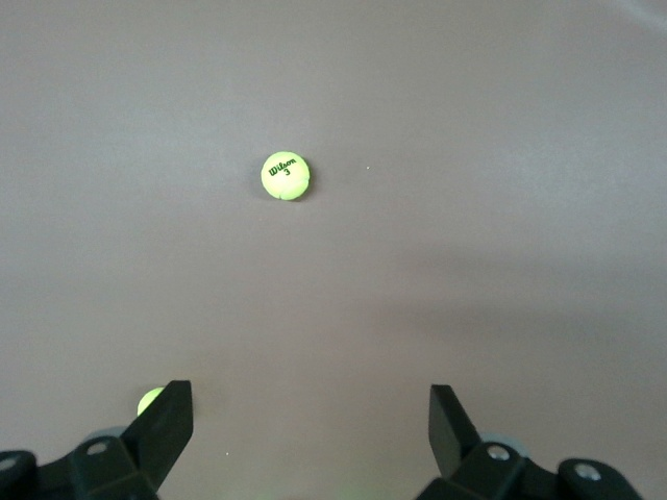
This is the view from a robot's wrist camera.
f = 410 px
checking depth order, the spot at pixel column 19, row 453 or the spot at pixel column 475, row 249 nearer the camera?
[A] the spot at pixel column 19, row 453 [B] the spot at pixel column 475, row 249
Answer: A
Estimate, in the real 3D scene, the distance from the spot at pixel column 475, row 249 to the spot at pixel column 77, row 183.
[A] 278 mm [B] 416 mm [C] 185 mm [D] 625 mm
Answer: D
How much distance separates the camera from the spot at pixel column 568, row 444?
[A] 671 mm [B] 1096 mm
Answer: A
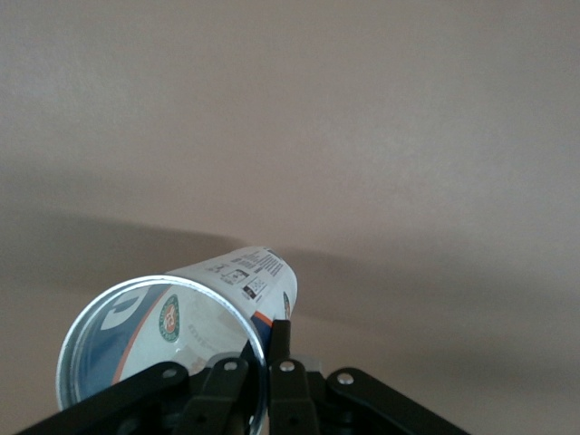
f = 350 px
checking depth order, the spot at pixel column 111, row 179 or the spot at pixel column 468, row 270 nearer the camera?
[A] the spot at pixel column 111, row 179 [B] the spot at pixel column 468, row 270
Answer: A
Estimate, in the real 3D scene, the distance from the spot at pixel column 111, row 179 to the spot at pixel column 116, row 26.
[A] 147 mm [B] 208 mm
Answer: A
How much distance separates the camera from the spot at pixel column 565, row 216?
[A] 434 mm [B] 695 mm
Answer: A
